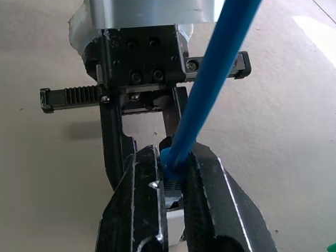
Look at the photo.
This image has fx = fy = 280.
[request] How far does the spot at pixel (314, 238) lie from the point of view of this shot?
[reply] approximately 150 mm
[request] How far does the spot at pixel (15, 42) lie from the point of view of this shot?
[reply] approximately 209 mm
[request] How far does the spot at pixel (285, 239) lie from the point of view of this shot?
[reply] approximately 149 mm
[request] How far does the spot at pixel (304, 101) lie from the point of view of this shot?
[reply] approximately 209 mm
[request] How far does the spot at pixel (311, 132) lie from the point of view of this shot?
[reply] approximately 194 mm
[request] How far does the spot at pixel (300, 245) lie from the point of view of this shot?
[reply] approximately 147 mm
[request] Please tell me the depth of the spot at pixel (116, 68) as seen from the camera.
[reply] approximately 111 mm
